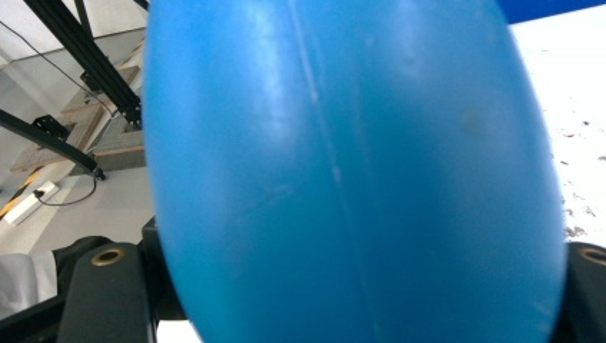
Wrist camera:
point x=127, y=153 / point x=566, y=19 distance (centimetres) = 167
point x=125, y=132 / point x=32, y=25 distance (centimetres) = 209
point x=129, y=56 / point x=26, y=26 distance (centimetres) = 114
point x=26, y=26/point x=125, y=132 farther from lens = point x=26, y=26
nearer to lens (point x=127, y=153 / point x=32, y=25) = point x=127, y=153
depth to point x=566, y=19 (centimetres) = 29
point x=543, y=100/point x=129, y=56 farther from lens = point x=129, y=56
